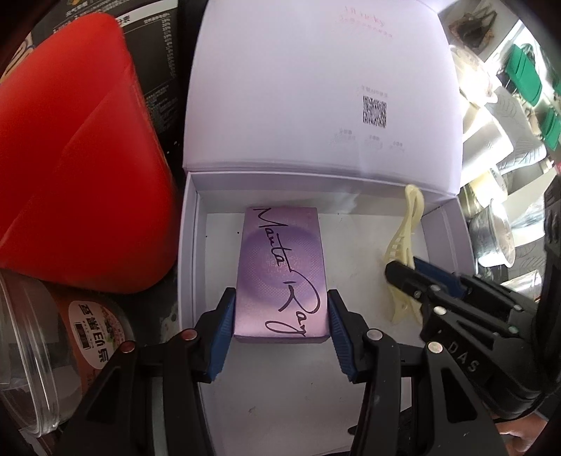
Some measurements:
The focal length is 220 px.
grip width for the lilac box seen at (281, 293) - 5.0 cm
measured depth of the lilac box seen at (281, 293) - 11.2 cm
